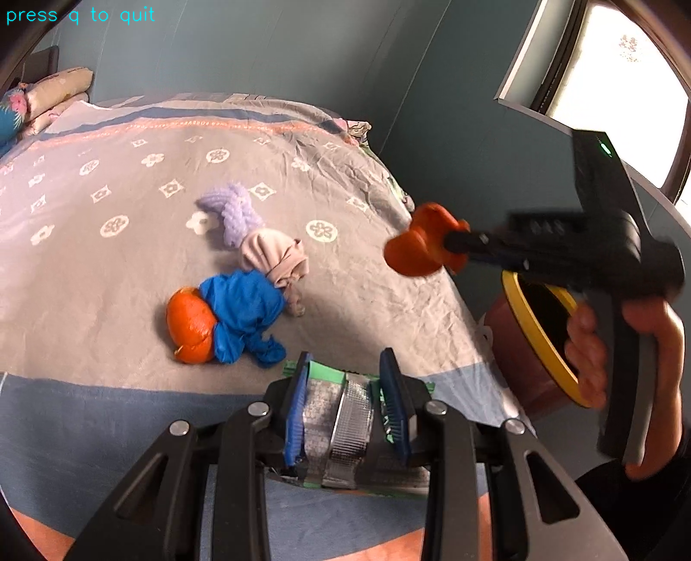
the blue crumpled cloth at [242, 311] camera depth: 20 centimetres.
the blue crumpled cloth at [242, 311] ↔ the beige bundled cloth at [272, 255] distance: 7 centimetres.
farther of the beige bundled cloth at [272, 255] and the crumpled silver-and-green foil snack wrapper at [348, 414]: The beige bundled cloth.
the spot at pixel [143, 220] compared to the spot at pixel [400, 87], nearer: The spot at pixel [143, 220].
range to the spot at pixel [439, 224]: 20 centimetres.
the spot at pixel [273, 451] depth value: 6 centimetres.
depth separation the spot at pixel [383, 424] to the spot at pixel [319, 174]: 37 centimetres.
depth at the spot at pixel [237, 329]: 19 centimetres.
